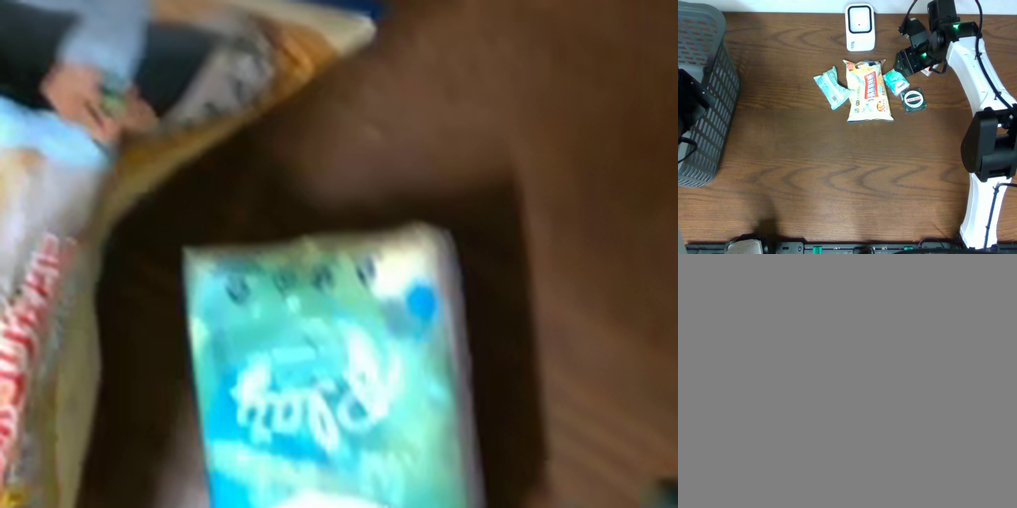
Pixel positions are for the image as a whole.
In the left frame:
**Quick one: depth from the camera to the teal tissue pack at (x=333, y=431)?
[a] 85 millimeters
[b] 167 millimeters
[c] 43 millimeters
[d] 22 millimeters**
[b]

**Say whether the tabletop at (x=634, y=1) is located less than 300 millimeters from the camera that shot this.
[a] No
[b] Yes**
[b]

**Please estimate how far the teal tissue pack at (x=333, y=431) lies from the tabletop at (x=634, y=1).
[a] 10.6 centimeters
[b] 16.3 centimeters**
[a]

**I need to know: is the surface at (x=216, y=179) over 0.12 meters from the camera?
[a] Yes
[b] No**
[a]

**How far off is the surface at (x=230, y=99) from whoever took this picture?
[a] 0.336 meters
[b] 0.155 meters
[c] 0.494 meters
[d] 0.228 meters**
[b]

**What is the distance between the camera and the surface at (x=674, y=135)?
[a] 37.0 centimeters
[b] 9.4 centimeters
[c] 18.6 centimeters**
[c]

